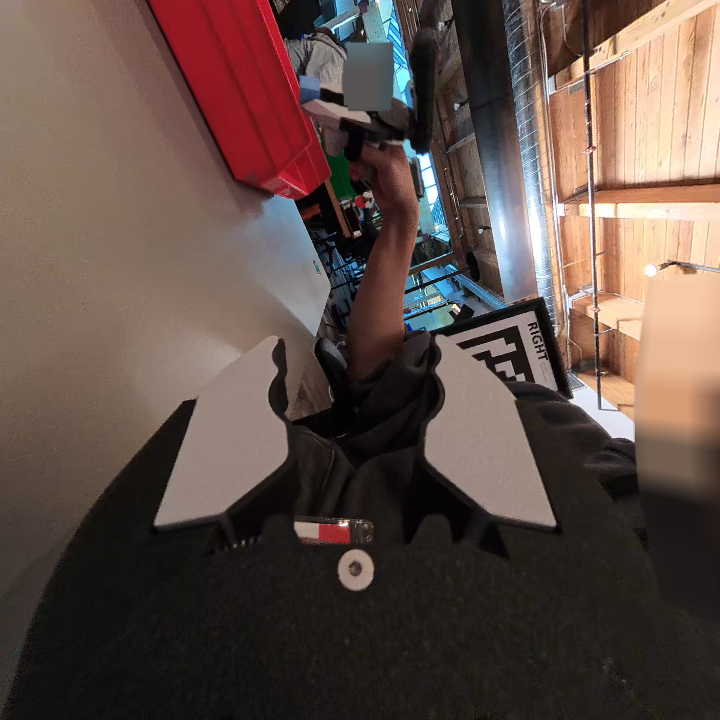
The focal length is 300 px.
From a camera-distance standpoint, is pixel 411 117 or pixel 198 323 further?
pixel 411 117

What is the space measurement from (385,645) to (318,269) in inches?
26.47

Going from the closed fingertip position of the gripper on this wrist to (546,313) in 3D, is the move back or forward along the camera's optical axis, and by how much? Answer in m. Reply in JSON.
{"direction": "forward", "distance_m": 0.553}

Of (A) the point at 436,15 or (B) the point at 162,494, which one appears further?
(A) the point at 436,15

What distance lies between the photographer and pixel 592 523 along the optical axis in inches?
2.32

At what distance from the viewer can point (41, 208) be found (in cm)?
13.2

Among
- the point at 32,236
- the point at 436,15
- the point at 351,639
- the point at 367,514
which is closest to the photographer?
the point at 351,639

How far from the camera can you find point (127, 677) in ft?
0.127

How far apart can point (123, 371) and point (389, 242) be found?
1.357ft

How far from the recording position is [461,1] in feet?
10.243

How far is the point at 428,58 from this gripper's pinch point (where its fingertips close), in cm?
39.8

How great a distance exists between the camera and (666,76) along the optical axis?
95.53 inches

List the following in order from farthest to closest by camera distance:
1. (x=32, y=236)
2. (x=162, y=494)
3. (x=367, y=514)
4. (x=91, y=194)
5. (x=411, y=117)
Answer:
(x=411, y=117) → (x=367, y=514) → (x=91, y=194) → (x=32, y=236) → (x=162, y=494)

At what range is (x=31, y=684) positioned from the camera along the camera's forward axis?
41 millimetres

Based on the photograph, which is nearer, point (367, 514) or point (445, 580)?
point (445, 580)

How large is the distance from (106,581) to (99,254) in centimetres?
16.2

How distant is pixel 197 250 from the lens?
0.237 meters

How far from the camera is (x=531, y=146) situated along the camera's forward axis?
315.8 centimetres

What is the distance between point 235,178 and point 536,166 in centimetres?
398.3

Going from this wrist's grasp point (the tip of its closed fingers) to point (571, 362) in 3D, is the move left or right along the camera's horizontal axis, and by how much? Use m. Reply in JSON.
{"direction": "right", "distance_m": 3.285}

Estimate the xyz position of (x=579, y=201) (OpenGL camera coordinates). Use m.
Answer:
(2.421, 1.740, -3.325)

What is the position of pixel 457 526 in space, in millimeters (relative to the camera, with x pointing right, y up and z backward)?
(22, -37, -67)

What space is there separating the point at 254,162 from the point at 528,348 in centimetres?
66.2

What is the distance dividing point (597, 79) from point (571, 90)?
0.216 metres

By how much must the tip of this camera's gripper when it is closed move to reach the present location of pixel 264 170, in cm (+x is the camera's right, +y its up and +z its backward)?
(-10.8, 20.8, -20.4)

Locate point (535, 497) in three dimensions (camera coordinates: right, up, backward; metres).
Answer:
(0.037, -0.029, -0.064)

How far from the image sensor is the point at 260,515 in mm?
67
